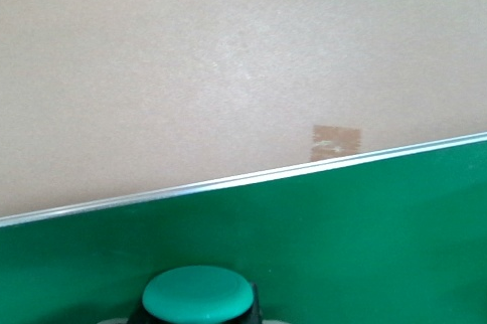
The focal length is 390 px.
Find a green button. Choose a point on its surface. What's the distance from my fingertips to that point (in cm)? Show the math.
Where the fingertips would meet: at (203, 306), depth ≈ 16.4 cm
Green button: at (198, 300), depth ≈ 13.3 cm
Forward = object depth - fingertip depth = 13.3 - 16.4 = -3.1 cm
Right of the fingertips ≈ 0.0 cm
Down from the fingertips ≈ -1.3 cm
Total distance = √(forward² + right² + down²) = √((-3.1)² + 0.0² + (-1.3)²) = 3.4 cm
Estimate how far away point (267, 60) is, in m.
0.223
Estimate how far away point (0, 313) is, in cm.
14.9
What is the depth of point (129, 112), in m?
0.218
